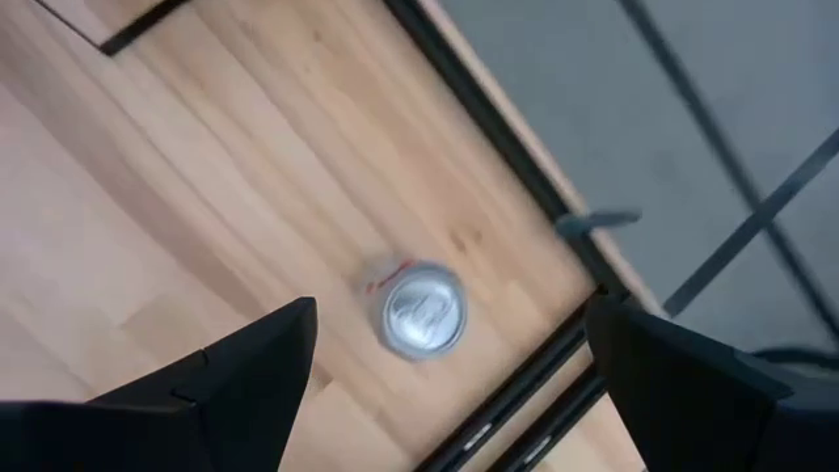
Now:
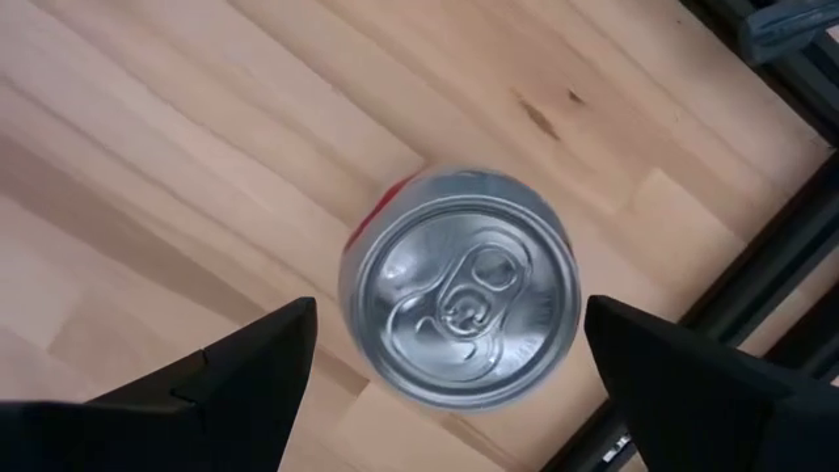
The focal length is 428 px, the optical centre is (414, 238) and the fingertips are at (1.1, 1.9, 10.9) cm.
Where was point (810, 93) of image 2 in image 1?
[586, 257]
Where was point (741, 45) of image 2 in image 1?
[556, 227]
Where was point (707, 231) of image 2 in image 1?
[535, 319]
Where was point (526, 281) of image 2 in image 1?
[452, 307]
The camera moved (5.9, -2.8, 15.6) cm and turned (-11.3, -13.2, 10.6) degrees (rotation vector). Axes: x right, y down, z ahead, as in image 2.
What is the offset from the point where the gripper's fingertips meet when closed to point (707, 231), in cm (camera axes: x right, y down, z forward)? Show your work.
Same point in image 1: (535, 319)
Lens distortion: small
With the camera's turn undone = (535, 319) rotated by (11.3, 13.2, -10.6) degrees = (655, 202)
Parallax in x = 655 - 707 = -52 px
Pixels from centre = 655 - 414 = 241 px
Depth = (focal length * move right - pixels from centre * move ahead) / parallax = (428 * 5.9 - 241 * 15.6) / (-52) = (2525.2 - 3759.6) / (-52) = -1234.4 / (-52) = 23.7 cm
Right of the camera ~ 16.4 cm
Down from the camera ~ -0.4 cm
From the fingertips = (right, down, depth) - fingertips = (16.4, -0.4, 23.7) - (1.1, 1.9, 10.9) = (15.3, -2.3, 12.8) cm
Would the fingertips close on that exact spot? no
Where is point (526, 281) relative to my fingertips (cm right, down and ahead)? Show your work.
Same point in image 1: (452, 307)
Lens distortion: small
With the camera's turn undone = (452, 307) rotated by (11.3, 13.2, -10.6) degrees = (559, 206)
Parallax in y = 206 - 281 = -75 px
Pixels from centre = 206 - 238 = -32 px
Depth = (focal length * move down - pixels from centre * move ahead) / parallax = (428 * (-2.8) - (-32) * 15.6) / (-75) = (-1198.4 - (-499.2)) / (-75) = -699.2 / (-75) = 9.3 cm
Right of the camera = (x - centre x) * depth / focal length = (526 - 414) * 9.3 / 428 = 2.4 cm
Down from the camera = (y - centre y) * depth / focal length = (281 - 238) * 9.3 / 428 = 0.9 cm
From the fingertips = (right, down, depth) - fingertips = (2.4, 0.9, 9.3) - (1.1, 1.9, 10.9) = (1.3, -1.0, -1.6) cm
Would the fingertips close on that exact spot? maybe
